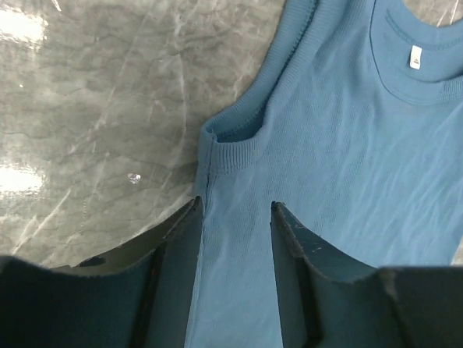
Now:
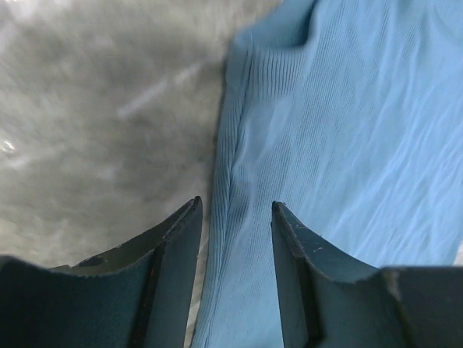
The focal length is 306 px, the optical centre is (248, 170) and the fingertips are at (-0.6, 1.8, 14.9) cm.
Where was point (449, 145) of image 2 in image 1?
[419, 190]
